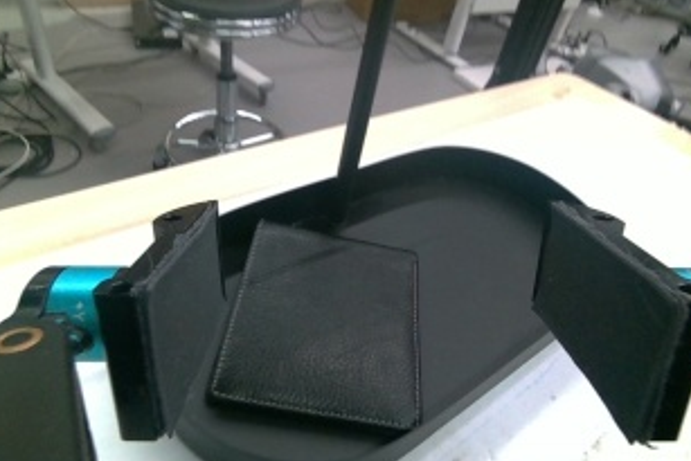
Hey, the place where the wallet at (318, 322) is: how would the tray at (489, 239) have to move to get there, in the camera's left/right, up/down and forward/back?
11.5 centimeters left, then 3.9 centimeters down, then 9.7 centimeters back.
Is the wallet skinnier than 20 centimeters? Yes or no?
Yes.
